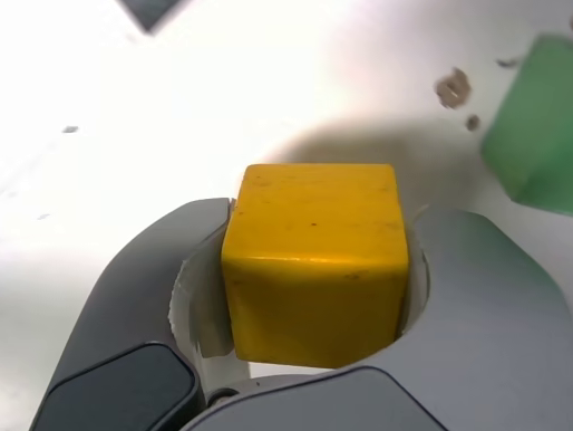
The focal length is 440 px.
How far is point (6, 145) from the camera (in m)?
0.190
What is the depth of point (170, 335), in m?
0.076
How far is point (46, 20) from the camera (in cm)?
15.6
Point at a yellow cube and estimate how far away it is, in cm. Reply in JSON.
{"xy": [316, 259], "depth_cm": 9.2}
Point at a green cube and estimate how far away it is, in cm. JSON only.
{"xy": [550, 127], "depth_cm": 11.9}
